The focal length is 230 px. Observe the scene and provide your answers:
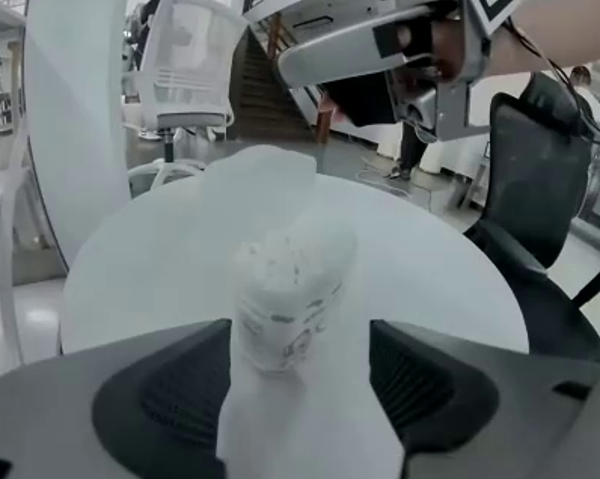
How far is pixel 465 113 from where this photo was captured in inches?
5.74

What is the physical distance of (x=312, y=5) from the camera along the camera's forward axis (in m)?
2.676

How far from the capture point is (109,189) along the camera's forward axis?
1.561ft

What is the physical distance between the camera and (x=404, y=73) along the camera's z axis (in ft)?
0.468

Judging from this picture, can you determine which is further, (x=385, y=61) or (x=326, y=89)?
(x=326, y=89)

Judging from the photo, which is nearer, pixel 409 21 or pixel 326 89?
pixel 409 21

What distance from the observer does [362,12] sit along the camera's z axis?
2586 mm

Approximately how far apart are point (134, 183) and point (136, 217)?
1064 millimetres

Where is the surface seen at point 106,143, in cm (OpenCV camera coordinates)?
(-46.6, -21.8, 41.7)

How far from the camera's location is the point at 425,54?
0.118 meters

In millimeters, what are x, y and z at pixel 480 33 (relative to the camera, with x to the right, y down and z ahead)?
(120, -132, 90)

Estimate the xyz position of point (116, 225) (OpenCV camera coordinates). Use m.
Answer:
(-0.216, -0.012, 0.226)

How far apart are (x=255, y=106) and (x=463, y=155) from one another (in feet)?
9.581

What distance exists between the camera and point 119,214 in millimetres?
239

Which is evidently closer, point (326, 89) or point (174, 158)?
point (326, 89)

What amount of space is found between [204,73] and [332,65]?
3.370ft

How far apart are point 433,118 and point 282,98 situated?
371.1 centimetres

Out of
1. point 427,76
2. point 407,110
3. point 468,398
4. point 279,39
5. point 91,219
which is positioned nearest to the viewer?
point 468,398

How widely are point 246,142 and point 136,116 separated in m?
1.842

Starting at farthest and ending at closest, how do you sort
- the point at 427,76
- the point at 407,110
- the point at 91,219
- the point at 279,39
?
the point at 279,39
the point at 91,219
the point at 407,110
the point at 427,76

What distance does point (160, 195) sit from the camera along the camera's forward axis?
287 millimetres

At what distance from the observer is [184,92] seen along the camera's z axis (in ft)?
2.553

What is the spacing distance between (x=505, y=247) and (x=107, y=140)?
0.946 m
